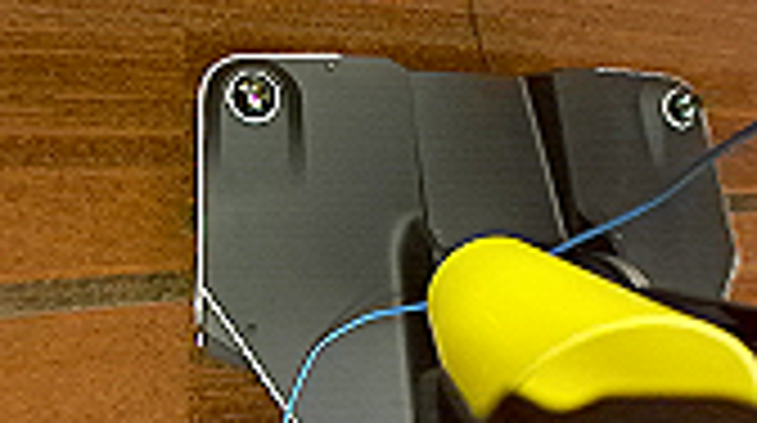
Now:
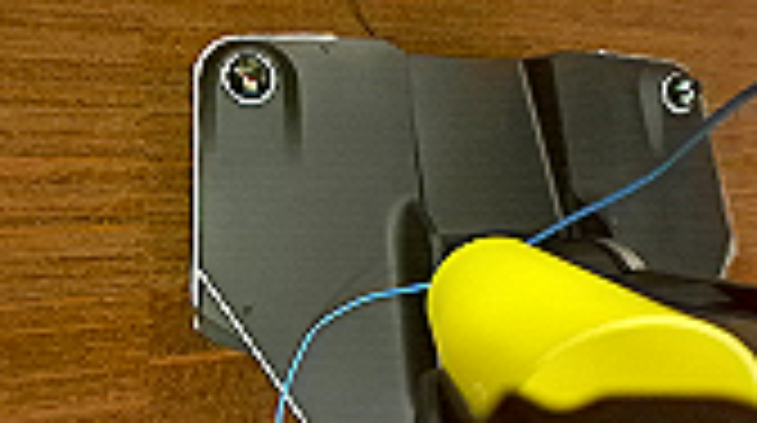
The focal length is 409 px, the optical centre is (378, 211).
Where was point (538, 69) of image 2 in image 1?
[538, 86]
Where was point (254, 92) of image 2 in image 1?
[259, 110]
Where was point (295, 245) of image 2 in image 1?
[299, 263]
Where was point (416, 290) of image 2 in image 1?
[421, 308]
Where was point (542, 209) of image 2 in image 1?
[546, 224]
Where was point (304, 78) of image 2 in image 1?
[308, 96]
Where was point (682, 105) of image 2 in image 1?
[683, 119]
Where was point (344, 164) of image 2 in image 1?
[348, 181]
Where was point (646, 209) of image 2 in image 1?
[649, 224]
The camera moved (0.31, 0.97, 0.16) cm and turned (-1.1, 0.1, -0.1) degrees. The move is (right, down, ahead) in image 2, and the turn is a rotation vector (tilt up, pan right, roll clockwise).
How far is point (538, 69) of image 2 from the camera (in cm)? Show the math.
Match in image 1: (538, 86)
Lens distortion: small
Corrected for the turn = (538, 86) rotated by (1.1, -0.1, 0.1) degrees = (538, 78)
Disparity in y = 78 - 69 = 9 px, too small to triangulate
Depth by eye ~ 53.4 cm
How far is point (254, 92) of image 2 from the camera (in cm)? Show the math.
Match in image 1: (259, 110)
Lens distortion: small
Corrected for the turn = (259, 110) rotated by (1.1, -0.1, 0.1) degrees = (258, 101)
Disparity in y = 101 - 92 = 9 px, too small to triangulate
Depth by eye ~ 41.9 cm
